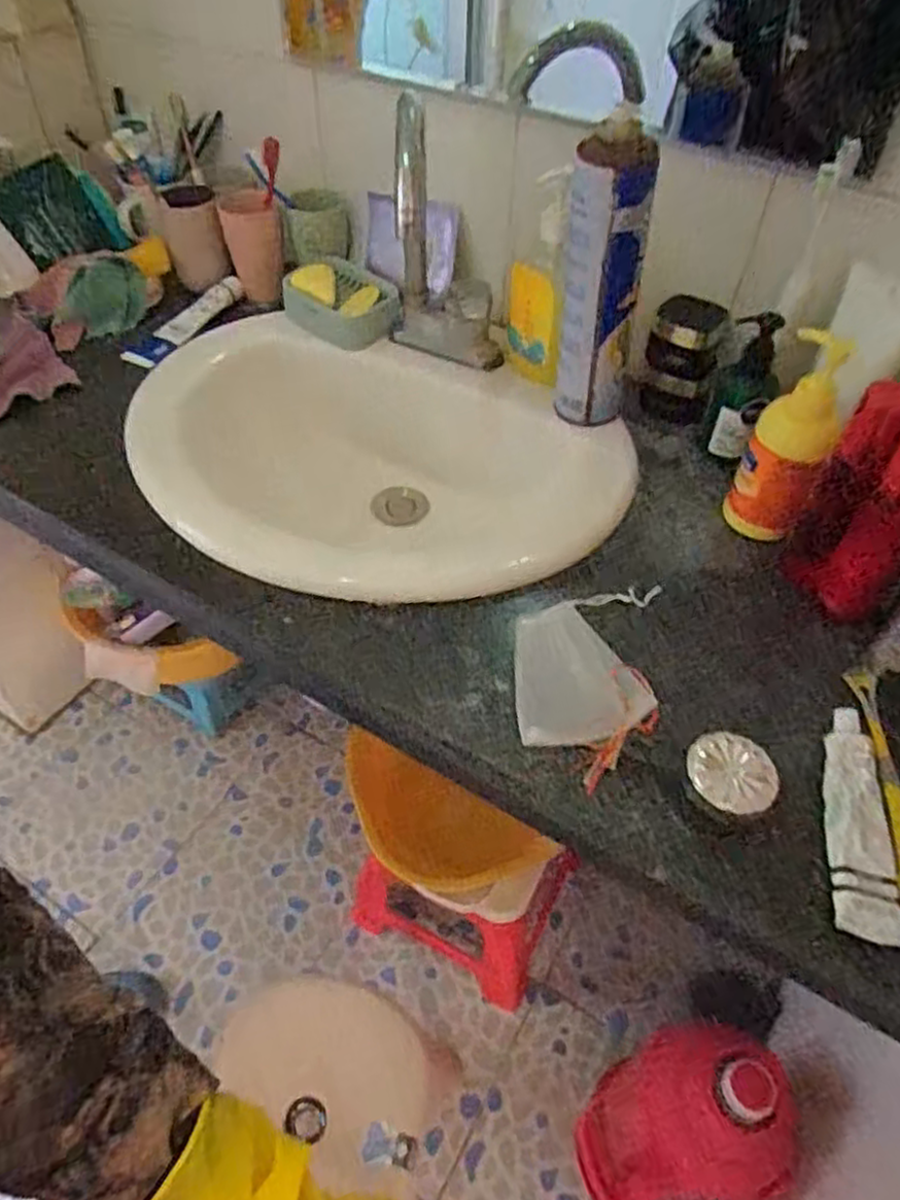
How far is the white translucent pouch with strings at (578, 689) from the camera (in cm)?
54.2
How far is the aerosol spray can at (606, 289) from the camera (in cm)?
63.8
